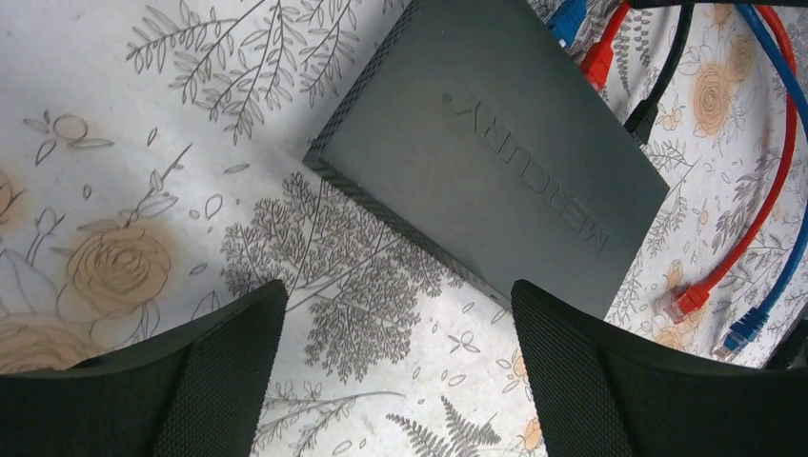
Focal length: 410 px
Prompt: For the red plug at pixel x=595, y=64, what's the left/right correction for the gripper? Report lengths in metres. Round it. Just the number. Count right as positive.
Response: +0.09

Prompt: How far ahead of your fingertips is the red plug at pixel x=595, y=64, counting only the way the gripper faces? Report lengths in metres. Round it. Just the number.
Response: 0.10

